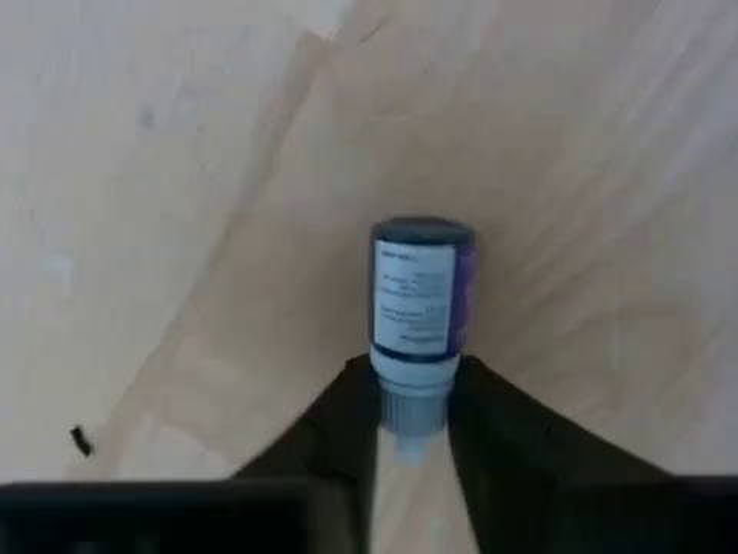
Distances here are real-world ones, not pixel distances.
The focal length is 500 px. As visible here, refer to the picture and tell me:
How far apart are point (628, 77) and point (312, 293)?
0.074 m

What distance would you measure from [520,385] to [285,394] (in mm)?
53

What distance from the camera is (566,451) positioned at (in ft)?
0.209

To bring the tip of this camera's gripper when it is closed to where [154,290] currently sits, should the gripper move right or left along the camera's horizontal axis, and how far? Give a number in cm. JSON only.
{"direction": "left", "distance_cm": 5.7}

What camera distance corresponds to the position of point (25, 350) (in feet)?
0.386

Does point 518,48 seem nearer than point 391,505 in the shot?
Yes

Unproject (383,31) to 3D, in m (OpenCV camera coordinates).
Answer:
(0.003, -0.046, 0.094)

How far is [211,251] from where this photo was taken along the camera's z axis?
0.108m

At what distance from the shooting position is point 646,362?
106 millimetres

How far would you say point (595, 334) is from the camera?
10.5 cm

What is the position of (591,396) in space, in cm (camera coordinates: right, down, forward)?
(4.8, 2.6, 10.8)

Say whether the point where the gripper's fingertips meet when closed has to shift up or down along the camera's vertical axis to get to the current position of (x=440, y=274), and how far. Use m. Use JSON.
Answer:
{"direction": "up", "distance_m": 0.021}

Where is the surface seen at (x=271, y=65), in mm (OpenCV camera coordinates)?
(-19, -41, 97)

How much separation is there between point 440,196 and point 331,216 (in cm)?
2.3

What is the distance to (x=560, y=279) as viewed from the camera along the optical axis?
10.3 cm

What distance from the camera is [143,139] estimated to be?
0.103m

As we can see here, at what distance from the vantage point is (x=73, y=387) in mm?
119

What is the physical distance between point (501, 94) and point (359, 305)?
5.1 centimetres

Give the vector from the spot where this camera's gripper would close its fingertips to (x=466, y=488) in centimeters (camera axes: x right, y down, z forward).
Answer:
(0.9, 1.8, -2.0)

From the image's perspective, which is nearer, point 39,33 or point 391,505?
point 39,33

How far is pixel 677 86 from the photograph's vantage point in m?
0.093

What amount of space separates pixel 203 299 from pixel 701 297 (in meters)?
0.105

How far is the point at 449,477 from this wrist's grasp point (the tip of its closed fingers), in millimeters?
30

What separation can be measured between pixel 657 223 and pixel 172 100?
100mm
